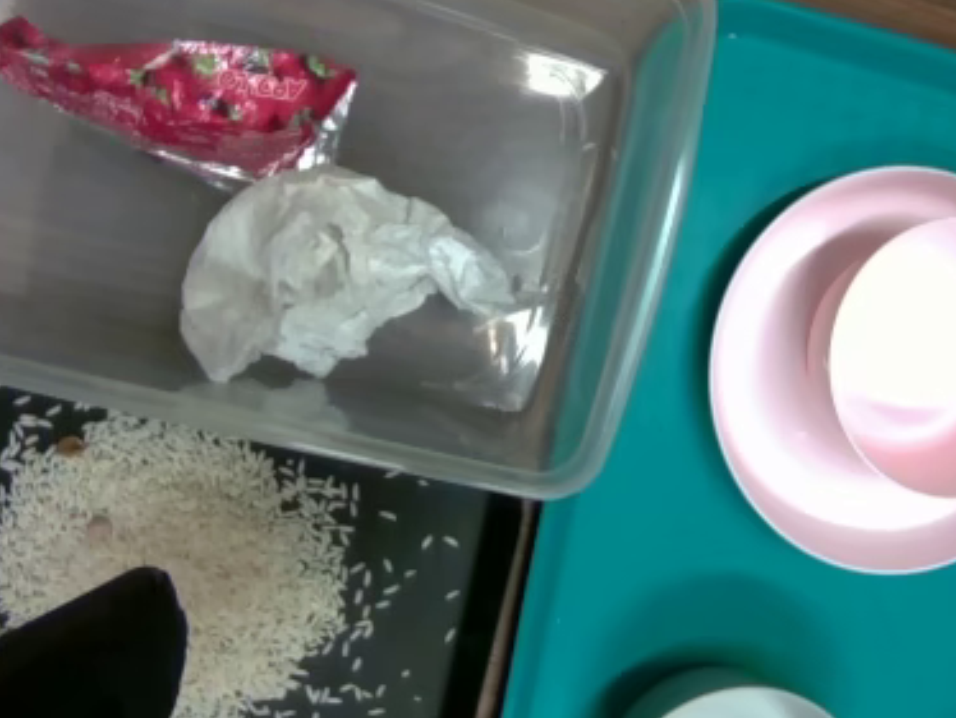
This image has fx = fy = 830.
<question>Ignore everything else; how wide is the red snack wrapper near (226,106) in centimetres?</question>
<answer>4 cm</answer>
